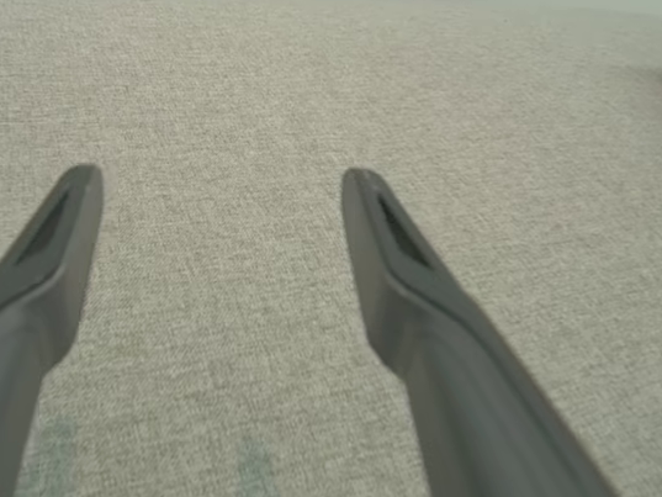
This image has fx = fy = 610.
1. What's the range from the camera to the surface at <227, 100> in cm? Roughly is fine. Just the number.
25
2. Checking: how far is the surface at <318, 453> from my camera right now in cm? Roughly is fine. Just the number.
16
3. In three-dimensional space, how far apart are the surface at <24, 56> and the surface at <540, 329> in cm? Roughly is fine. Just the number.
22
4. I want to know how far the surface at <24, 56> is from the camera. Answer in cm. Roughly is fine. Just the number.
23
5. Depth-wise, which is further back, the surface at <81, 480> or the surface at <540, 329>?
surface at <540, 329>
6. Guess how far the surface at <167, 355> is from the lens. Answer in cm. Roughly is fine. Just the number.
16
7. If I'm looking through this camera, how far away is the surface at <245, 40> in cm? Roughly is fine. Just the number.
30
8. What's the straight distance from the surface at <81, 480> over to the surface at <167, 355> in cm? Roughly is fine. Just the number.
4
